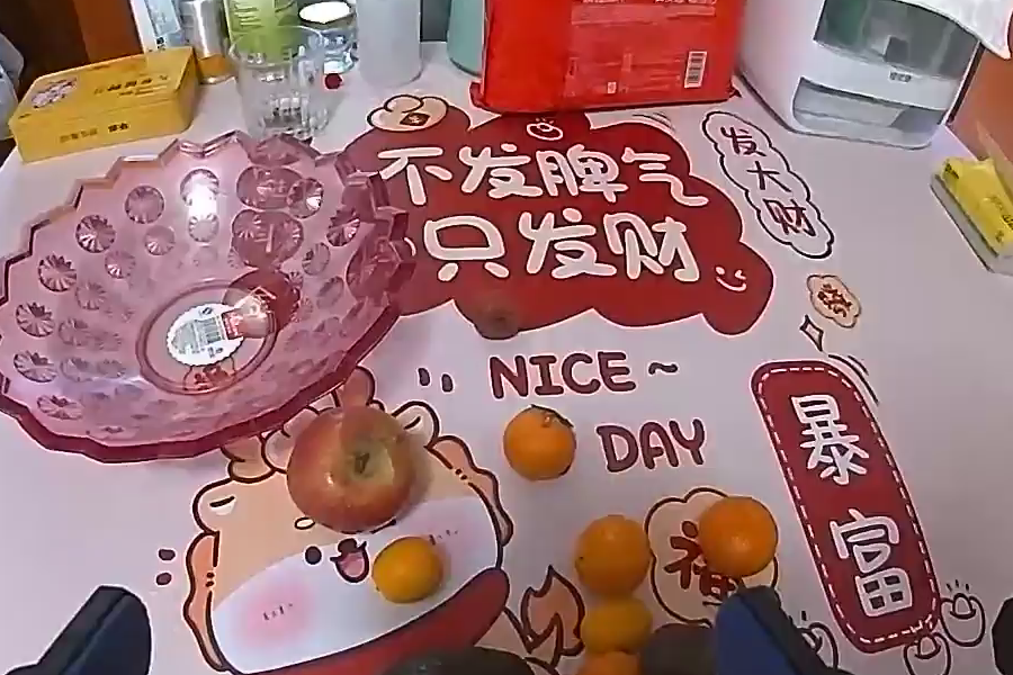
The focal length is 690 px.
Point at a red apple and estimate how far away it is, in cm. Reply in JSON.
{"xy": [356, 473], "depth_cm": 33.4}
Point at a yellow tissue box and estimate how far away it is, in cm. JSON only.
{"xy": [992, 214], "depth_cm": 49.9}
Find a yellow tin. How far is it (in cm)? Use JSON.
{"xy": [108, 104], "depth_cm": 55.8}
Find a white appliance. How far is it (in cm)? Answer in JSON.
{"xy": [868, 23], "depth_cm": 50.3}
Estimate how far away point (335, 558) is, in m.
0.360
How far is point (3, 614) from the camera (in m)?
0.331
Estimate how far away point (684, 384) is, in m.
0.431
